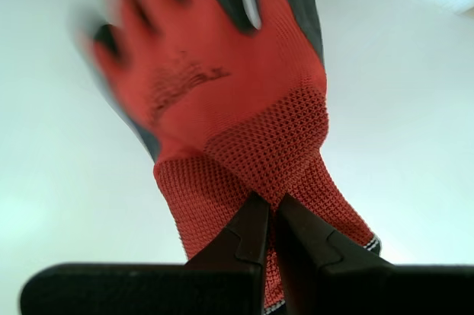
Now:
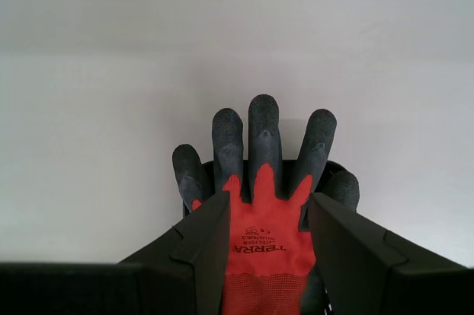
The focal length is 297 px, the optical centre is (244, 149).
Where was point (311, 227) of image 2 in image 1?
on the gripper
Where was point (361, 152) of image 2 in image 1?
out of view
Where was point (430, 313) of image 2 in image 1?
on the gripper
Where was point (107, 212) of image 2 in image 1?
out of view
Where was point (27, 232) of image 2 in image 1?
out of view
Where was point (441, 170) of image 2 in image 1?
out of view
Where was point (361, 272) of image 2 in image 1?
on the gripper
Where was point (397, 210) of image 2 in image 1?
out of view
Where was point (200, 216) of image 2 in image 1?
on the gripper
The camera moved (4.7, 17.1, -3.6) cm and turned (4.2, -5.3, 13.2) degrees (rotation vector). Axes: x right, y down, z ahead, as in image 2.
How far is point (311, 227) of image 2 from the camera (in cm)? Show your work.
Match in image 1: it moves with the camera, so can't triangulate
Depth: about 10.1 cm
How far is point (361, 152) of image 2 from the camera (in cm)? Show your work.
Match in image 1: out of view, so can't triangulate
Depth: about 29.0 cm
